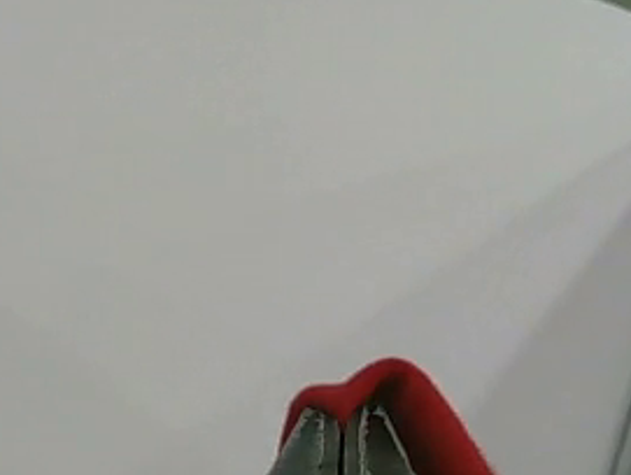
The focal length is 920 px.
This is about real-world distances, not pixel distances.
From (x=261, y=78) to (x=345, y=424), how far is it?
54.4 centimetres

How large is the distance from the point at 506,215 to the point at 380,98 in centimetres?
18.5

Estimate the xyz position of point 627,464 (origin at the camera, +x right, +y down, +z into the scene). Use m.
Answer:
(0.358, 0.260, 1.014)

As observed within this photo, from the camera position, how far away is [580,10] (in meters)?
0.801

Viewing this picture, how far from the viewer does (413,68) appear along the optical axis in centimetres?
71.9

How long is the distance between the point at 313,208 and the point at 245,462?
0.215 m

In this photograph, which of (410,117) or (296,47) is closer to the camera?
(296,47)

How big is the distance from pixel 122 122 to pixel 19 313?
0.142 meters

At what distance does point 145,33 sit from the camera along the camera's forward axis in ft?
1.963

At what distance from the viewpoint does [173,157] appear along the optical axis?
63.3 centimetres

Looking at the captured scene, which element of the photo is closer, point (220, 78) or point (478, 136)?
point (220, 78)

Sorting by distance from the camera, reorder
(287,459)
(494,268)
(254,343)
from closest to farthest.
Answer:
1. (287,459)
2. (254,343)
3. (494,268)

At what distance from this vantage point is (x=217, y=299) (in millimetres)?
682

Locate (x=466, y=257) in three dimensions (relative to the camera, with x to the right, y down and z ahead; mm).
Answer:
(135, 18, 809)

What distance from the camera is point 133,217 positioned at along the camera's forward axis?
629 mm

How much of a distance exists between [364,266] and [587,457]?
0.427 m

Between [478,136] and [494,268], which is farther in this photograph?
[494,268]

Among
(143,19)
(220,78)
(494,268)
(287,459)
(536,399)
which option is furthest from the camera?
(536,399)

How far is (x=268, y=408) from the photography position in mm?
736

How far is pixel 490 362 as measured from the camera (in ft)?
2.833

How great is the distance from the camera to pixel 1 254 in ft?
1.930

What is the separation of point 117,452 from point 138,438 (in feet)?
0.060

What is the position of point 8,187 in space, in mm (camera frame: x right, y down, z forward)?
(-191, -30, 579)
